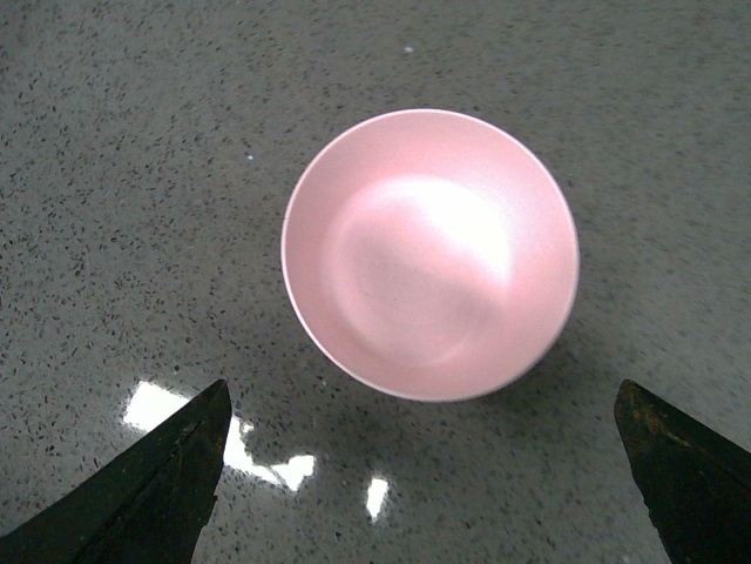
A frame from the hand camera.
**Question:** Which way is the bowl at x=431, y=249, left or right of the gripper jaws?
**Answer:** Right

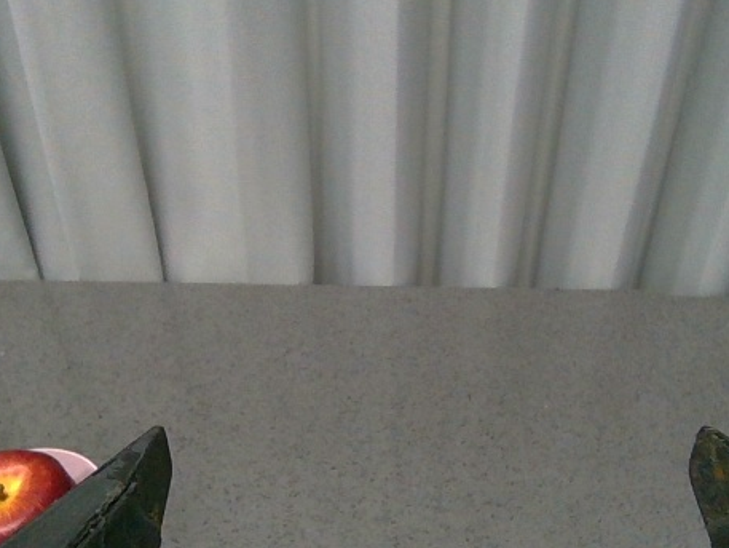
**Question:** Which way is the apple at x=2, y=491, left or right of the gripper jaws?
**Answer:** Left

